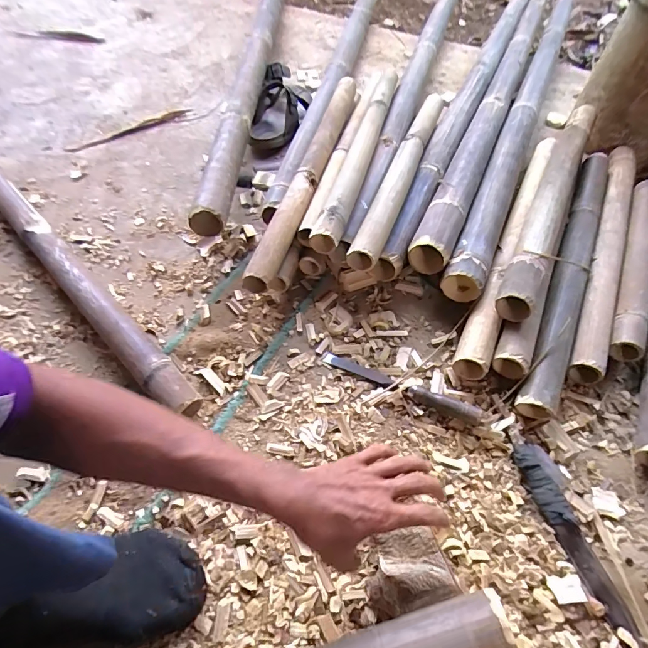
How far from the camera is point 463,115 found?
3.037 feet

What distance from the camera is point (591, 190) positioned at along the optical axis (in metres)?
0.813

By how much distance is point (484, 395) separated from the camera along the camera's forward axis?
61.5 cm

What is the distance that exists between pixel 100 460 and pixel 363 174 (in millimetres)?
608

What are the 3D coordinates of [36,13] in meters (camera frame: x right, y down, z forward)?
(-0.823, -0.889, 1.156)

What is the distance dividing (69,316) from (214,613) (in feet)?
1.591

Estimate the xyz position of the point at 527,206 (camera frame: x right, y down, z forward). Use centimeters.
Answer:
(39.3, -22.7, 77.1)

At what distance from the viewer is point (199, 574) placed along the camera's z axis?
18.27 inches

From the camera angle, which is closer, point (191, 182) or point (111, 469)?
point (111, 469)

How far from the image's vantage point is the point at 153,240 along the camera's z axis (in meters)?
0.748

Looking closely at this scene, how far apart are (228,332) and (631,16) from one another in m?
0.994

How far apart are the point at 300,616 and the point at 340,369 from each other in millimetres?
323

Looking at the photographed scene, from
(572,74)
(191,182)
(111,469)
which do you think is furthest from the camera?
(572,74)

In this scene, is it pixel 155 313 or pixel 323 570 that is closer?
pixel 323 570

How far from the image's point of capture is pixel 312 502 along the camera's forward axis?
14.87 inches

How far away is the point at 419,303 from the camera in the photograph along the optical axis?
70.1 centimetres

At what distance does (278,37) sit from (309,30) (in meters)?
0.142

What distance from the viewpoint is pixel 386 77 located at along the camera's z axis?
36.46 inches

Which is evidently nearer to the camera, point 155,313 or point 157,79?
point 155,313

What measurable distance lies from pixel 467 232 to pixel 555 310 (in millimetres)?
193

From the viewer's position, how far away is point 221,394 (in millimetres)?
595

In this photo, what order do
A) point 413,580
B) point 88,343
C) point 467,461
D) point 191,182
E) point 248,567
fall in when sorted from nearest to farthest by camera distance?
point 413,580, point 248,567, point 467,461, point 88,343, point 191,182

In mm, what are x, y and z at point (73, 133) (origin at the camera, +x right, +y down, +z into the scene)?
(-558, -423, 894)
